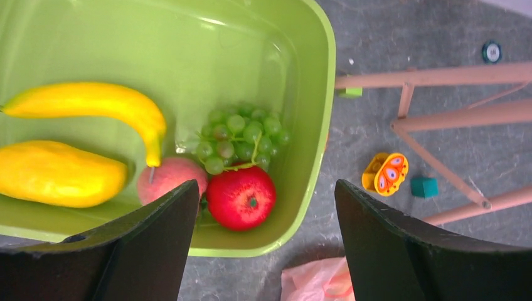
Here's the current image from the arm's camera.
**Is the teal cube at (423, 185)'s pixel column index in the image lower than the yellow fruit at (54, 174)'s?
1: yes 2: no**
2

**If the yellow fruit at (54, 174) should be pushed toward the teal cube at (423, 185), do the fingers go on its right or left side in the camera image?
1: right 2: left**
2

